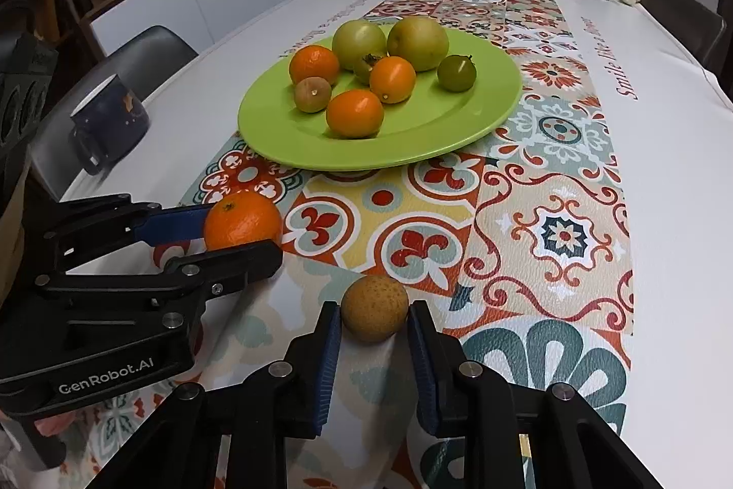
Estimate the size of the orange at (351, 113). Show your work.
Real span ~ 3.5 cm
Opposite edges: (325, 117), (383, 110)
Apparent span = sqrt((383 - 325)**2 + (117 - 110)**2) = 58 px
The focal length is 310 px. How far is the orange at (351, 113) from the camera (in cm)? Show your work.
Depth = focal length * real span / apparent span = 310 * 3.5 / 58 = 18.7 cm
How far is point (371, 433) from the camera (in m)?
0.10
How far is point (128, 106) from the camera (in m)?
0.25
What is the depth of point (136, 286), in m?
0.08
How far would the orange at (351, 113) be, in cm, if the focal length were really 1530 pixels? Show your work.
Depth = focal length * real span / apparent span = 1530 * 3.5 / 58 = 92.3 cm
